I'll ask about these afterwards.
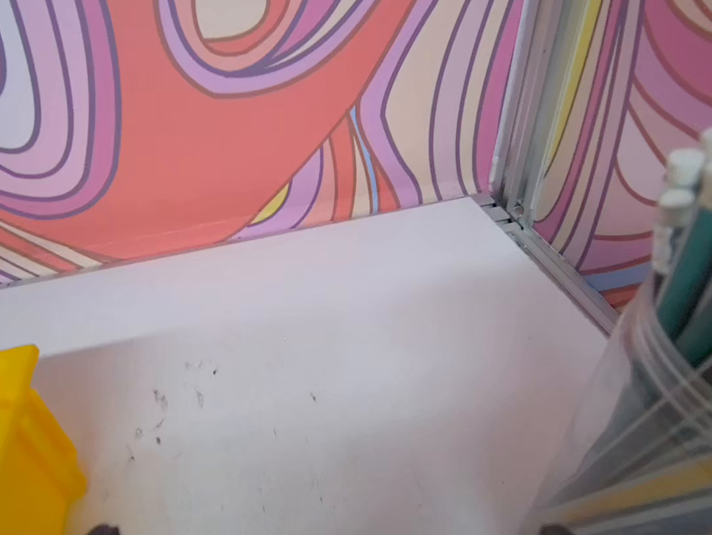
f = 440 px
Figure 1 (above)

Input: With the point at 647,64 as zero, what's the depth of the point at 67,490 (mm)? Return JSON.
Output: {"value_mm": -120}
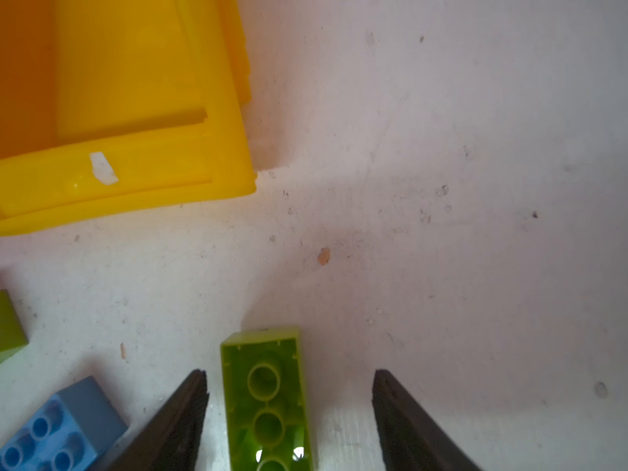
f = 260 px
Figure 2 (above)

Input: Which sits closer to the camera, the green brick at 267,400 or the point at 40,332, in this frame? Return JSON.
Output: {"value": "green brick at 267,400"}
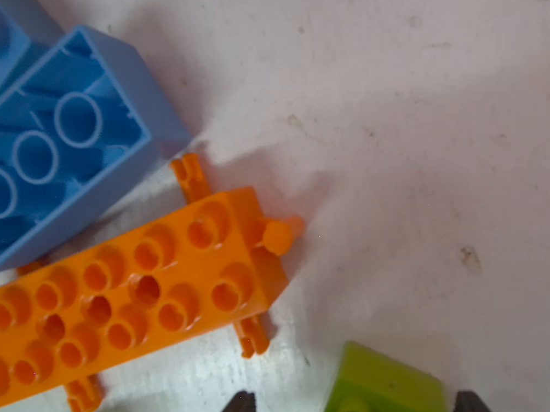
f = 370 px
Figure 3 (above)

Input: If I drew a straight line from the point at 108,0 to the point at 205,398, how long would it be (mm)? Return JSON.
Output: {"value_mm": 122}
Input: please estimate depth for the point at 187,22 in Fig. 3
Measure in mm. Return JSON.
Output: {"value_mm": 119}
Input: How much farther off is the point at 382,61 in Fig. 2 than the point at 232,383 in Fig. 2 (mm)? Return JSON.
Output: {"value_mm": 37}
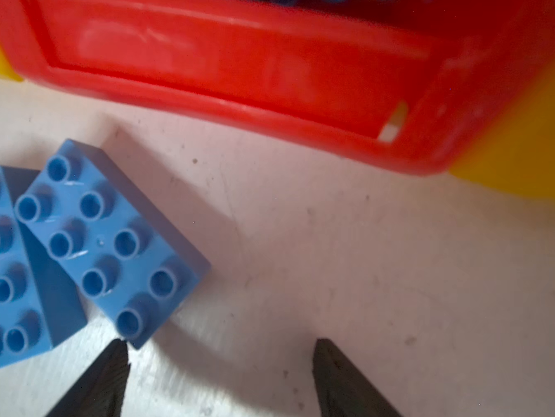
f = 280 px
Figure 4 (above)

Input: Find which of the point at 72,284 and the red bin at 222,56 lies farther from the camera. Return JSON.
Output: {"value": "point at 72,284"}
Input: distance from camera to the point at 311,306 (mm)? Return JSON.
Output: {"value_mm": 106}
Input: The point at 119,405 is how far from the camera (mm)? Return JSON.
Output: {"value_mm": 81}
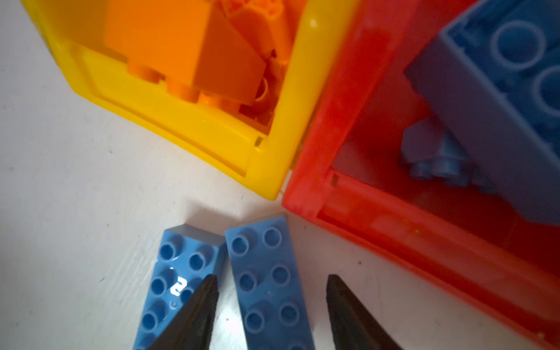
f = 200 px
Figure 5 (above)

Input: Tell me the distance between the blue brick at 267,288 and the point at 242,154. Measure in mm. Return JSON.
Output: {"value_mm": 61}
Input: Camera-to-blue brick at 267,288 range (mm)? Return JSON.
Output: {"value_mm": 94}
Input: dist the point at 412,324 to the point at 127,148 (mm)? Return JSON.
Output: {"value_mm": 195}
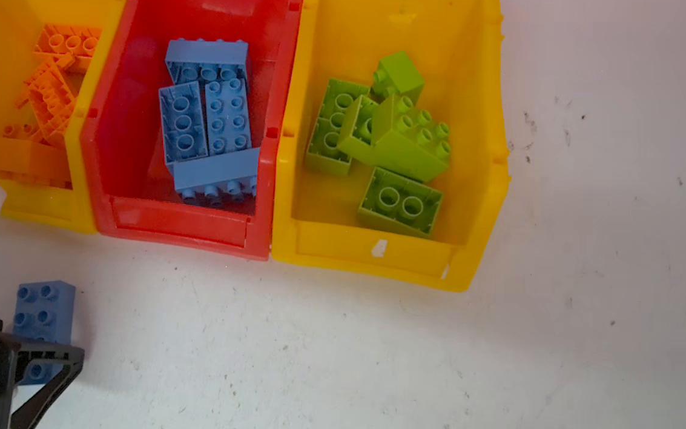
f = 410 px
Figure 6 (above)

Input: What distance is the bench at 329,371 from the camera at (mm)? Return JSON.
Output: {"value_mm": 266}
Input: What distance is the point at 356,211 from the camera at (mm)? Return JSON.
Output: {"value_mm": 303}
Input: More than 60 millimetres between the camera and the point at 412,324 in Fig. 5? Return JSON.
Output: {"value": true}
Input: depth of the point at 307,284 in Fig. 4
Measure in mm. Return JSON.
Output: {"value_mm": 106}
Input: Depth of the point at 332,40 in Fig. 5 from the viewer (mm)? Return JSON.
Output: {"value_mm": 47}
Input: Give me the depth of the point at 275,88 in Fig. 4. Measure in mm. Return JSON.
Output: {"value_mm": 69}
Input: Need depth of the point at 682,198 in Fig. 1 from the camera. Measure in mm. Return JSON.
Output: {"value_mm": 103}
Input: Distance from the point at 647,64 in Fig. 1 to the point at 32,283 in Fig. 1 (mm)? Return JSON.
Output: {"value_mm": 504}
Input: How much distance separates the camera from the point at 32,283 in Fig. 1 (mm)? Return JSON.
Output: {"value_mm": 363}
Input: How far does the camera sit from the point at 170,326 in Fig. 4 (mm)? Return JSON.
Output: {"value_mm": 103}
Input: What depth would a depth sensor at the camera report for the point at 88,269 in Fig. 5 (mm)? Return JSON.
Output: {"value_mm": 126}
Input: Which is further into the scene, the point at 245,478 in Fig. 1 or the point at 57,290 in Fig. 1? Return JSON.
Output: {"value": "point at 57,290 in Fig. 1"}
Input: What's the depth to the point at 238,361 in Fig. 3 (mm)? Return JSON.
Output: {"value_mm": 127}
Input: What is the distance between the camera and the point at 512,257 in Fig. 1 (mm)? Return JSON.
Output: {"value_mm": 396}
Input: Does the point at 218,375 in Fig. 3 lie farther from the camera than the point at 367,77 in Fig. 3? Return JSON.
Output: {"value": true}
